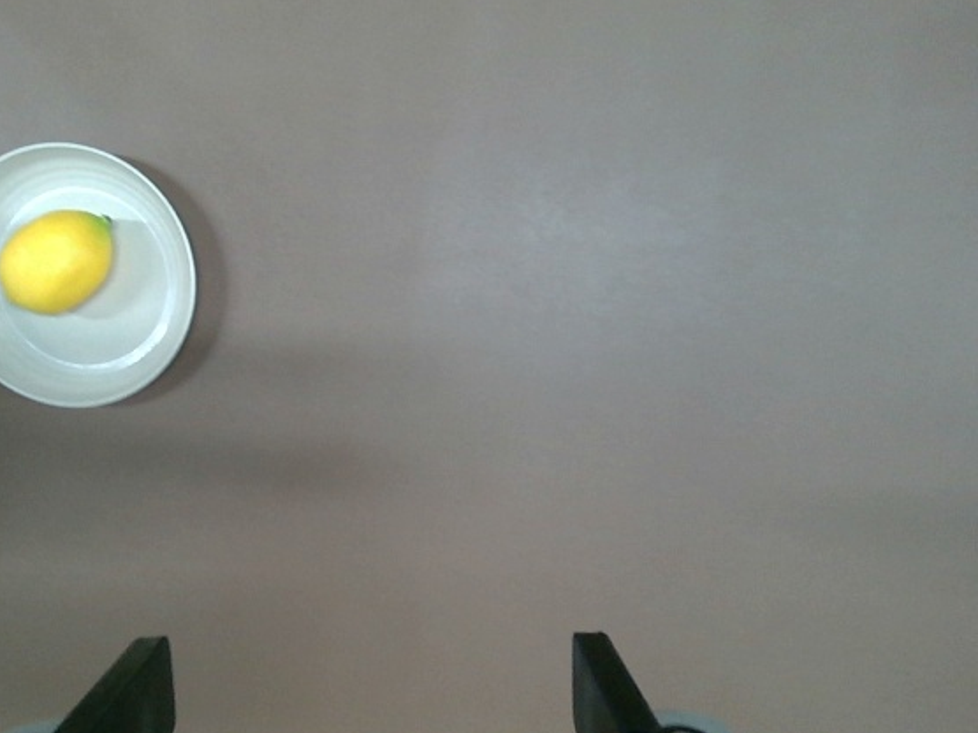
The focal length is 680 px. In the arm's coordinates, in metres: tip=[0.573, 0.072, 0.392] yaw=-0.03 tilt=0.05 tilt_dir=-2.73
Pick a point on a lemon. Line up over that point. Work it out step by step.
Lemon: at (53, 262)
Going straight down, the gripper lands at: (422, 405)
Error right in the image ≈ -0.266 m
Error up in the image ≈ 0.113 m
Image right, in the arm's axes = (cos(yaw), sin(yaw)) = (cos(-0.03), sin(-0.03)) = (1.000, -0.030)
Image up, in the arm's axes = (-sin(yaw), cos(yaw)) = (0.030, 1.000)
Move = error right × image right + error up × image up = -0.266 × (1.000, -0.030) + 0.113 × (0.030, 1.000) = (-0.263, 0.121) m
New position = tip + move = (0.573, 0.072) + (-0.263, 0.121) = (0.310, 0.193) m
Distance to move = √((-0.263)² + 0.121²) = 0.289 m
Lined up to begin with (within 0.02 m)? 0.289 ≥ 0.02, so no
